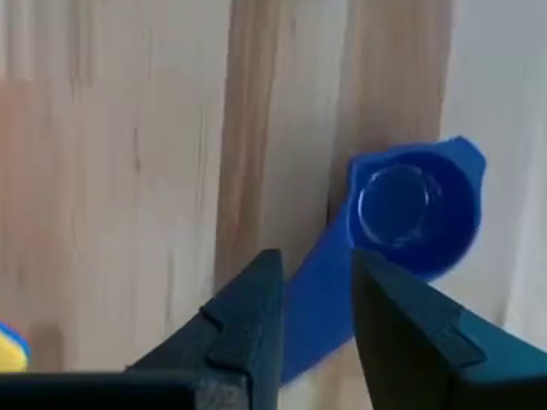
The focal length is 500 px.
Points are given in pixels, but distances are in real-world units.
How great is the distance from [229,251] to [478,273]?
111 millimetres

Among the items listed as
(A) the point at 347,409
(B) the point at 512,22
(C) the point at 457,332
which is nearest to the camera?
(C) the point at 457,332

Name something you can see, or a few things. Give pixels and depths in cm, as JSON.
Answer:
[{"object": "dark blue cup", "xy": [406, 210], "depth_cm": 19.9}]

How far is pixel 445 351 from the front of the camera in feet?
0.209

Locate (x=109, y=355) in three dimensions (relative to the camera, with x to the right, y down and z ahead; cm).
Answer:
(-6.6, 6.1, 20.3)

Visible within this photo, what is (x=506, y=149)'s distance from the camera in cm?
20.9

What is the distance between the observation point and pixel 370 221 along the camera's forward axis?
0.199m

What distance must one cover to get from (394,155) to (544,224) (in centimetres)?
9.0

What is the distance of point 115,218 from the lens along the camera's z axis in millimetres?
191

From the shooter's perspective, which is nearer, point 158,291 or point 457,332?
point 457,332

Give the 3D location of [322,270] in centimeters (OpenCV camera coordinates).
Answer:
(1.8, 2.4, 18.8)

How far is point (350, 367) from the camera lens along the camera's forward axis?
0.221 metres

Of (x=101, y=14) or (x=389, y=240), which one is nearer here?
(x=101, y=14)

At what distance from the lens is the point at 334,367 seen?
220 millimetres

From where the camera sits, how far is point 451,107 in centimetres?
20.2

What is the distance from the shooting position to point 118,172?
0.617 ft

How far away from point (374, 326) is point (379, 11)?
0.142m

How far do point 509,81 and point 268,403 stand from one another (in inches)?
7.12
